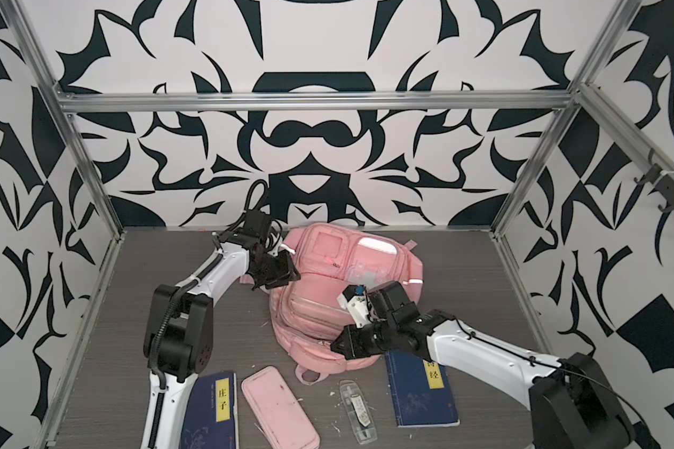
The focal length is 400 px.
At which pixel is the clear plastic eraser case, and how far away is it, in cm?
(360, 415), 86.5 cm
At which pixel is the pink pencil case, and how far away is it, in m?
(266, 391), 0.893 m
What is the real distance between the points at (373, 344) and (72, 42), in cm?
89.4
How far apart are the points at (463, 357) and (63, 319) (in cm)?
87.5
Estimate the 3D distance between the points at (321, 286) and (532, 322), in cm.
58.9
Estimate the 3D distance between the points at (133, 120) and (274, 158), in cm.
36.7
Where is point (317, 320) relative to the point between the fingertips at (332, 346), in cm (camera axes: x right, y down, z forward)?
-2.8, -4.8, 8.4
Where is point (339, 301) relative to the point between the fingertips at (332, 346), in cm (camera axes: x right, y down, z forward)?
1.1, -10.2, -3.0
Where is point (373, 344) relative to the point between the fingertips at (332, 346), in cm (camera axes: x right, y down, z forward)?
6.5, -2.5, -11.0
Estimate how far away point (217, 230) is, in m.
1.25
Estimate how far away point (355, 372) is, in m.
0.93
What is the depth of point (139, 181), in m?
1.15
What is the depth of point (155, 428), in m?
0.63
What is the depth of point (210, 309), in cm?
62.0
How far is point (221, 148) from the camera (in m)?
1.08
